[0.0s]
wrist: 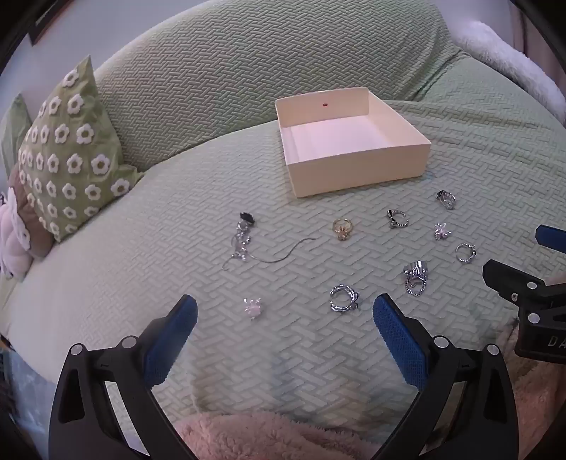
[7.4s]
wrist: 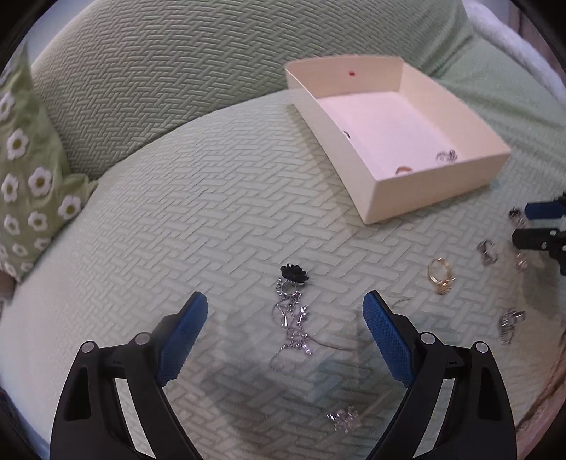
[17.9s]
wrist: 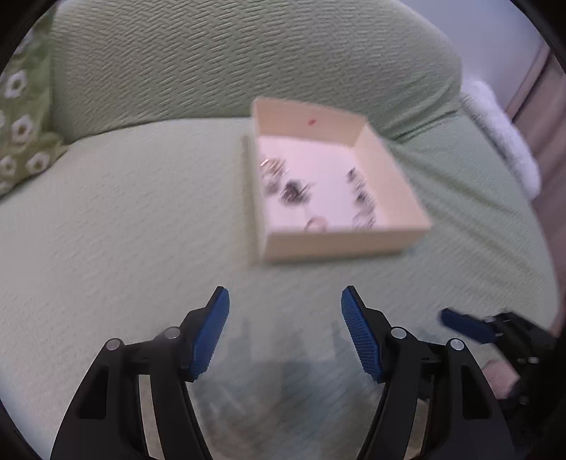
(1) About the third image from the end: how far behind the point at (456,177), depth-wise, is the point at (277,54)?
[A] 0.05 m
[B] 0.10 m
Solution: [B] 0.10 m
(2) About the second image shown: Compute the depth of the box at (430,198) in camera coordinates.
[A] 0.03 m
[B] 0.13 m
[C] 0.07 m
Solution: [B] 0.13 m
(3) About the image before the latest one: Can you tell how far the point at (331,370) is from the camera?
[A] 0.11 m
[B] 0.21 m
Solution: [A] 0.11 m
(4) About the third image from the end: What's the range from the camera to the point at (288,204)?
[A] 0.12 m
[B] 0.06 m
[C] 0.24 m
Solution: [C] 0.24 m
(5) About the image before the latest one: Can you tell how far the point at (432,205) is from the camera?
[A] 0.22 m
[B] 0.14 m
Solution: [B] 0.14 m
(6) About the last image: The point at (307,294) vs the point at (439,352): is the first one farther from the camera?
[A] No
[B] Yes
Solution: [B] Yes
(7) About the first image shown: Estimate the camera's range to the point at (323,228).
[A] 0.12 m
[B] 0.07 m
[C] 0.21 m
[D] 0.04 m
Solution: [C] 0.21 m
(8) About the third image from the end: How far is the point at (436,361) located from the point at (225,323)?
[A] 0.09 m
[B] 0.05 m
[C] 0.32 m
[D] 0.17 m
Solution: [D] 0.17 m
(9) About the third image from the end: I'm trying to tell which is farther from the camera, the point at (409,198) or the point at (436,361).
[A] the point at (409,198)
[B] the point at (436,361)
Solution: [A] the point at (409,198)
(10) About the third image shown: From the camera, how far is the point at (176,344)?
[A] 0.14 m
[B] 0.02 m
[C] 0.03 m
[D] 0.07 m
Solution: [D] 0.07 m
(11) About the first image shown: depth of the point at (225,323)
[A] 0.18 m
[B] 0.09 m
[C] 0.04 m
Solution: [A] 0.18 m
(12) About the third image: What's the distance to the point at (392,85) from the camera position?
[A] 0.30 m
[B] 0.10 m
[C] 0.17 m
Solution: [A] 0.30 m
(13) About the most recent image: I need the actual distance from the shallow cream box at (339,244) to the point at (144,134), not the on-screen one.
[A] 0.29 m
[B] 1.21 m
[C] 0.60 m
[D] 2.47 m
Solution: [A] 0.29 m
